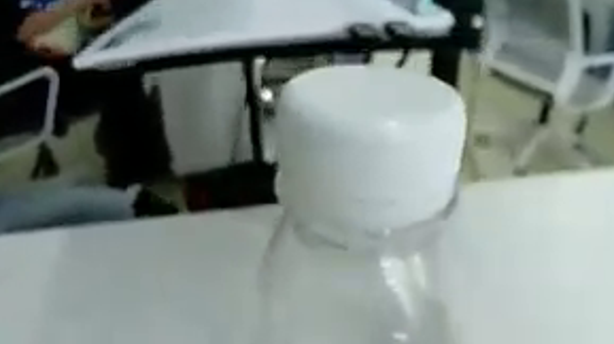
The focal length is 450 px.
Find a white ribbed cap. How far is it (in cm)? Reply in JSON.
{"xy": [366, 134], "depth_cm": 6.3}
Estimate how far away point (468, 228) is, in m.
0.34
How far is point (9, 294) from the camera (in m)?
0.25
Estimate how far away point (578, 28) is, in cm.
147.9
